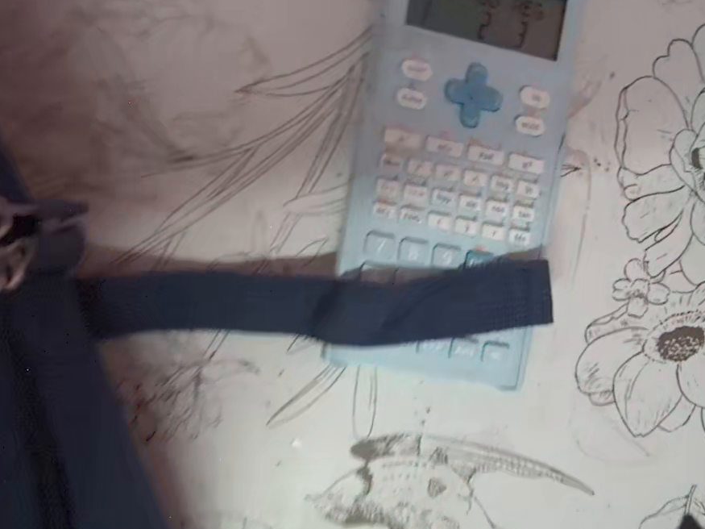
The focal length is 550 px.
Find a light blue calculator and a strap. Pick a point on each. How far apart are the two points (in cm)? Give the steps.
Light blue calculator: at (459, 146), depth ≈ 20.4 cm
Strap: at (321, 297), depth ≈ 20.6 cm
Difference in the image plane ≈ 7.4 cm
Depth difference = 20.6 - 20.4 = 0.2 cm
Straight-line distance = √(difference in the image plane² + depth difference²) = √(7.4² + 0.2²) = 7.4 cm
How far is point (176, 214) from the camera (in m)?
0.208
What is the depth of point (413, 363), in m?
0.224
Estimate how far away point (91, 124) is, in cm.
20.1
